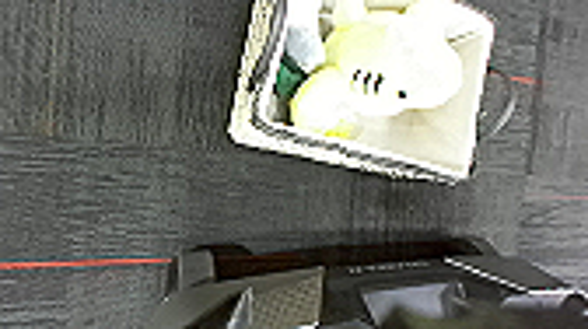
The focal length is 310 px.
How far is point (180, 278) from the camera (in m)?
0.427
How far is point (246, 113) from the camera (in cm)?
44.8
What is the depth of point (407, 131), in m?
0.645
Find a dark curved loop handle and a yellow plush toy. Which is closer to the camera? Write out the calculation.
Dark curved loop handle: pixel (278, 15), depth ≈ 34.0 cm
Yellow plush toy: pixel (390, 71), depth ≈ 39.2 cm
Depths: 34.0 < 39.2
Closer to the camera: dark curved loop handle
